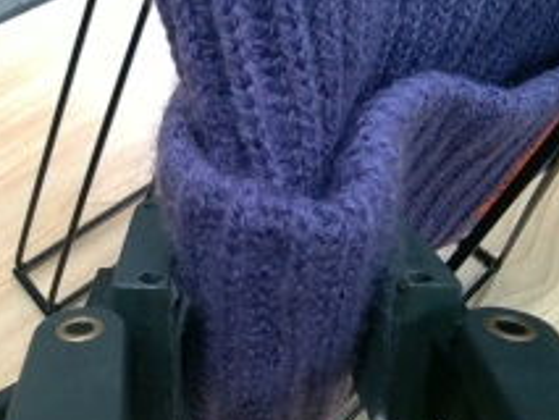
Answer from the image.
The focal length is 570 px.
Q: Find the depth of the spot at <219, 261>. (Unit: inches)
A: 2.8
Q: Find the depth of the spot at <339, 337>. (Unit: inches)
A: 3.1
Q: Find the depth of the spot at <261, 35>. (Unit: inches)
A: 2.5
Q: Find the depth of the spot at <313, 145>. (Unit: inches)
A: 2.8
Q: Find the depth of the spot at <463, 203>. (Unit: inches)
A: 4.3
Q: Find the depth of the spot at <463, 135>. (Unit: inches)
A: 3.7
